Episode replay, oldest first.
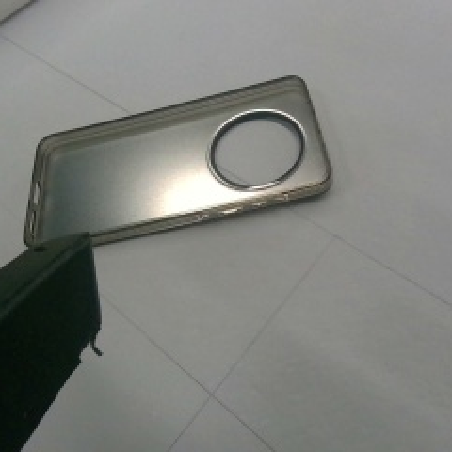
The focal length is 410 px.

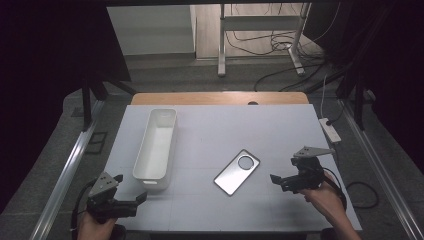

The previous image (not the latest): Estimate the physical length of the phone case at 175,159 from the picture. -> 173 millimeters
